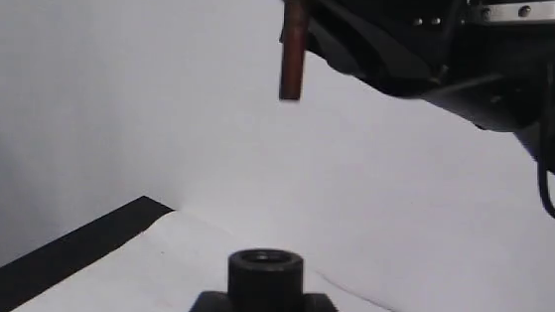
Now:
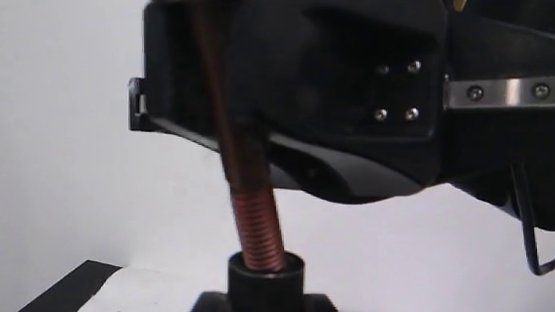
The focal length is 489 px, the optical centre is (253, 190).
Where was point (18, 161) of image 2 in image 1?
[97, 90]
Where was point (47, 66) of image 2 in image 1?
[138, 4]
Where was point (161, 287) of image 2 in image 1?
[205, 238]
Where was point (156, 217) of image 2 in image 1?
[213, 170]
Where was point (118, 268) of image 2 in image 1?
[170, 210]
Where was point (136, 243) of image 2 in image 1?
[190, 191]
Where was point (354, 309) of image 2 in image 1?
[387, 303]
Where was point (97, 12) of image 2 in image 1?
out of view
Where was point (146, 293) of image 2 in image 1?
[190, 240]
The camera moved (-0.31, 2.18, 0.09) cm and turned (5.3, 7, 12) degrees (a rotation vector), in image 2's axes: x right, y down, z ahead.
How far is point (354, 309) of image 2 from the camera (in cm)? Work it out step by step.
Match in image 1: (387, 303)
Lens distortion: small
Without the rotation = (387, 303) rotated by (-5.3, -7, -12) degrees = (352, 323)
Disparity in y = 323 - 309 = 14 px
Pixels from centre = 323 - 190 = 133 px
Depth = (focal length * move down - pixels from centre * move ahead) / disparity = (489 * 2.18 - 133 * 0.09) / 14 = (1066.02 - 11.97) / 14 = 1054.05 / 14 = 75.3 cm
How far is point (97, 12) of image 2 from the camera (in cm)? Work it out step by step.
Match in image 1: out of view, so can't triangulate
Depth by eye ~ 64.9 cm
